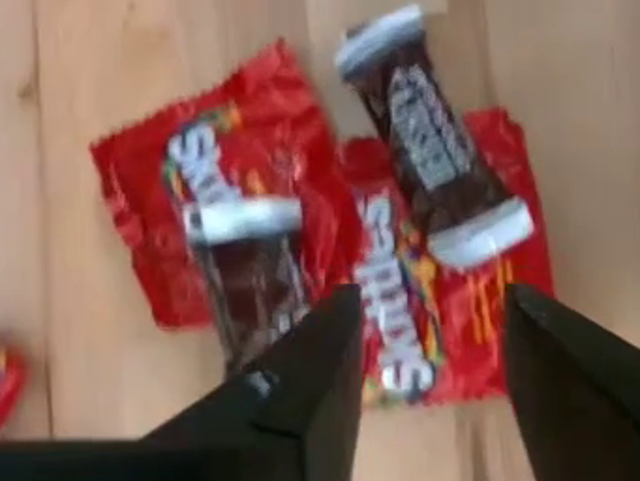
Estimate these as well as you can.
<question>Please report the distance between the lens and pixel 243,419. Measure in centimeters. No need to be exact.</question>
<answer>Approx. 6 centimeters.</answer>
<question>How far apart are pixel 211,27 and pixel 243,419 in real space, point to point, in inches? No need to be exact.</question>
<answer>Approx. 6 inches.</answer>
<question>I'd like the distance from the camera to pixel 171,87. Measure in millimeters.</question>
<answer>Approx. 198 millimeters.</answer>
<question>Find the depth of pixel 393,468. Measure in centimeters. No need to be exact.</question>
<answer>Approx. 19 centimeters.</answer>
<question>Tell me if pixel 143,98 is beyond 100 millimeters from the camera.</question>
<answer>Yes.</answer>
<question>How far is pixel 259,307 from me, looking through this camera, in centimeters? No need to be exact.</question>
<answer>Approx. 18 centimeters.</answer>
